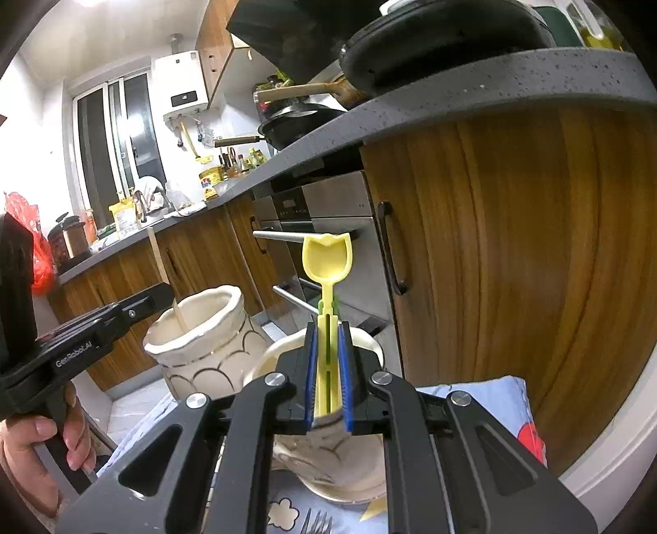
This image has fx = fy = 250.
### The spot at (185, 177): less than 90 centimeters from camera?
Nope

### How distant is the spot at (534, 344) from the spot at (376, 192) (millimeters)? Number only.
309

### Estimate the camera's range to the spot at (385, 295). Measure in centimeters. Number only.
45.4

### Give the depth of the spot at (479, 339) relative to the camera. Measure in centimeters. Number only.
30.1

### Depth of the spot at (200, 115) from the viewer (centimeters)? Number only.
143.9

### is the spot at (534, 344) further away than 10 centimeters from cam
Yep

